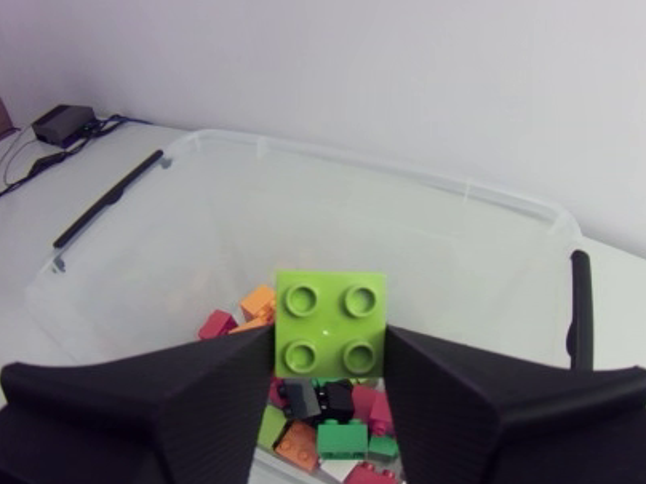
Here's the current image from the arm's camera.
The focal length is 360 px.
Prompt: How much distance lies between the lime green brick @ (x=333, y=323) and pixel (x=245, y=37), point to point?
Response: about 50.5cm

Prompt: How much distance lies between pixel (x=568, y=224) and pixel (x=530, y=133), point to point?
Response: about 25.9cm

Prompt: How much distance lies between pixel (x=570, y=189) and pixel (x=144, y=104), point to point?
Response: about 80.6cm

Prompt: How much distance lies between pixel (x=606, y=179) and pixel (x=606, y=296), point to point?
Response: about 14.4cm

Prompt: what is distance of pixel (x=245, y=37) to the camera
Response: about 46.8cm

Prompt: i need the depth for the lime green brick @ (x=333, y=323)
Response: about 9.9cm

